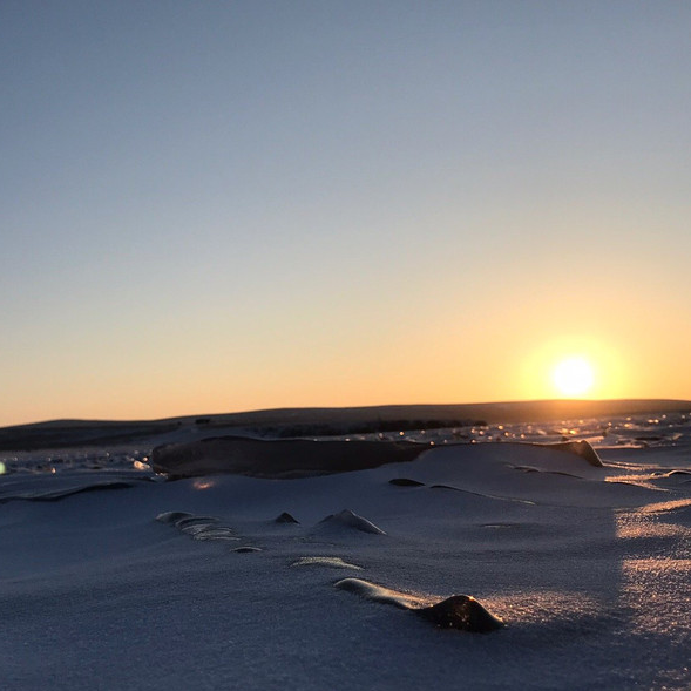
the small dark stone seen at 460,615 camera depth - 95.6 cm
